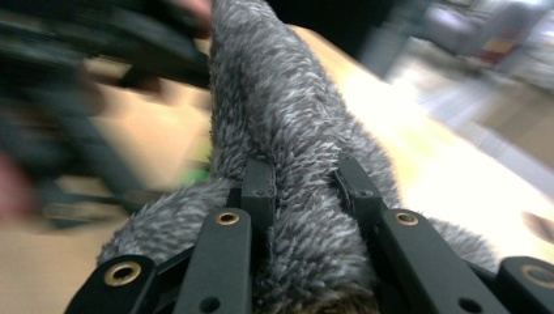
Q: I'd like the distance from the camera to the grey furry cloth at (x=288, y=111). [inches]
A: About 3.7 in from the camera.
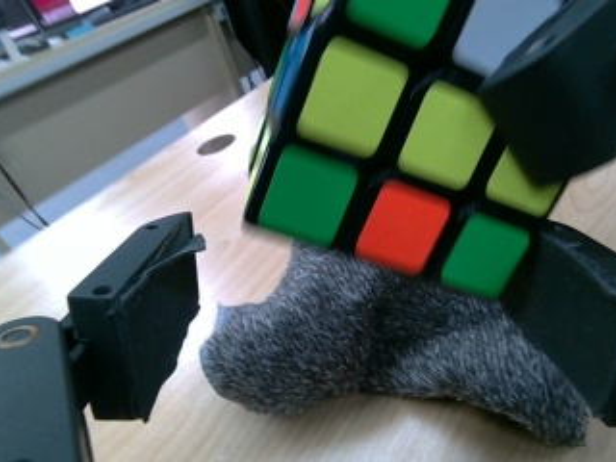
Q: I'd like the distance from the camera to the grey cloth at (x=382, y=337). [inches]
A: About 7.5 in from the camera.
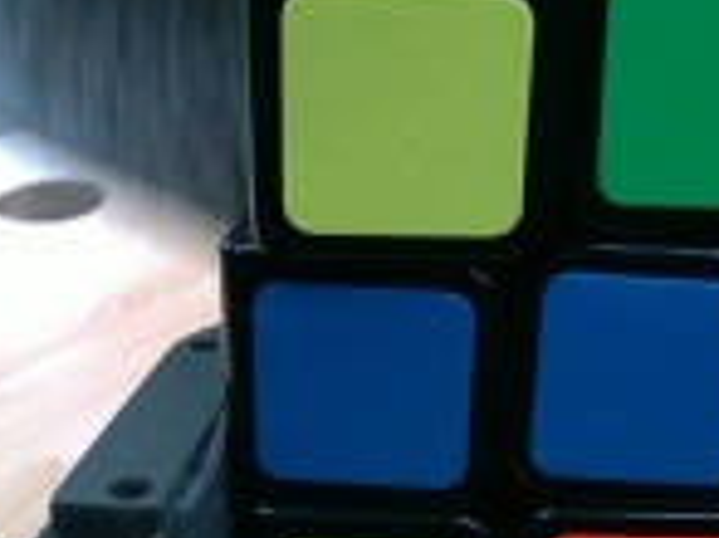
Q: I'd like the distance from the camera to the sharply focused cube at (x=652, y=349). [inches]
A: About 3.0 in from the camera.
